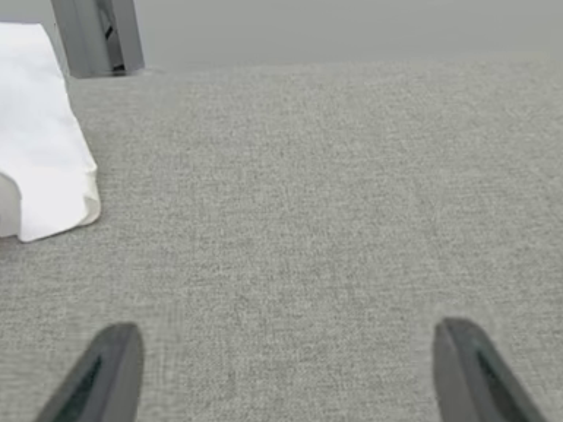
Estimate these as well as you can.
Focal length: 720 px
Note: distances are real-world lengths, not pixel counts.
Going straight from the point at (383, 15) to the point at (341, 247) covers 45.4cm.
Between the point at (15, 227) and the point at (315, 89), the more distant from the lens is the point at (315, 89).
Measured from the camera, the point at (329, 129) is 29.7cm away.
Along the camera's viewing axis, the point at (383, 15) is 63.9cm out.
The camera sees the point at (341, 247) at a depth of 22.7cm.
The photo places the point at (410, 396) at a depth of 17.7cm.
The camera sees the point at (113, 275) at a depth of 21.8cm.
